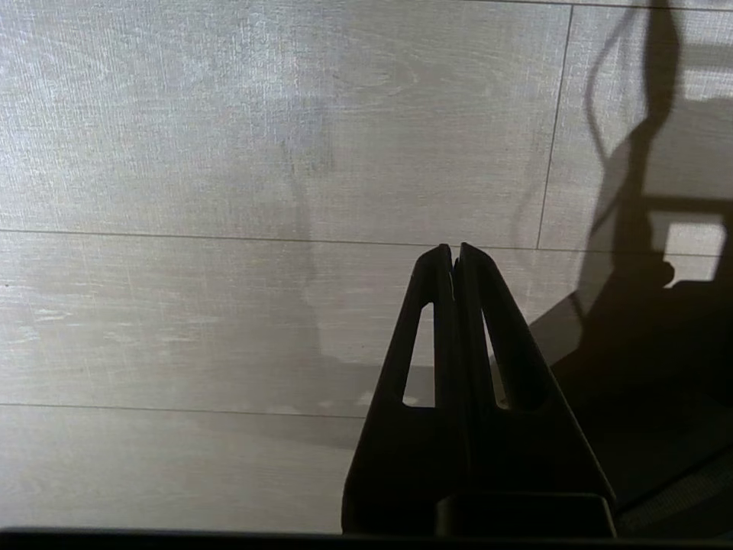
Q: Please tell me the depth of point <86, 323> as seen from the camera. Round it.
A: 52 cm
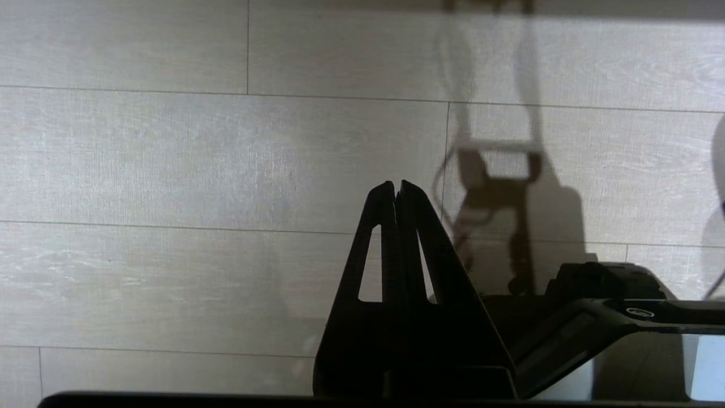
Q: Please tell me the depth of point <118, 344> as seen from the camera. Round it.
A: 58 cm
